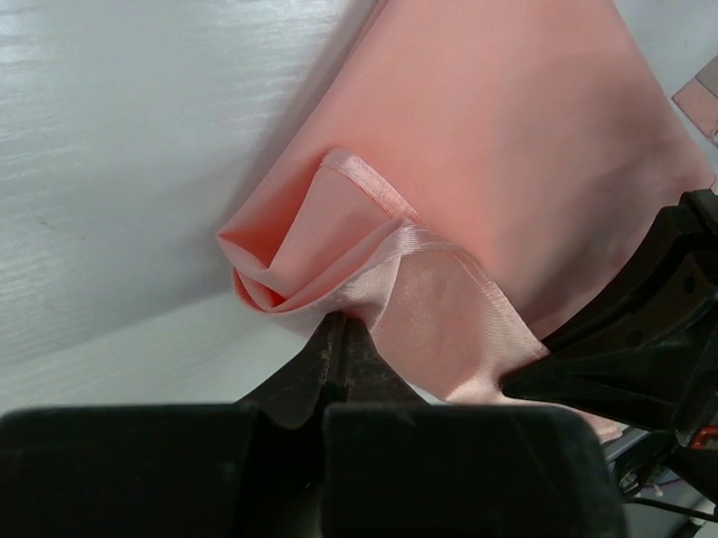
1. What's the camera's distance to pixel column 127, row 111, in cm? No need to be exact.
12cm
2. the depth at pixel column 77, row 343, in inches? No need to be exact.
6in
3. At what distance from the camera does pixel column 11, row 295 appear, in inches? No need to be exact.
5in
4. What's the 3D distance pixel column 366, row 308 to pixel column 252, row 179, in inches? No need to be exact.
2in
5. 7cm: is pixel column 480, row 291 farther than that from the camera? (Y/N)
Y
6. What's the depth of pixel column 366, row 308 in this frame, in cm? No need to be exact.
15cm
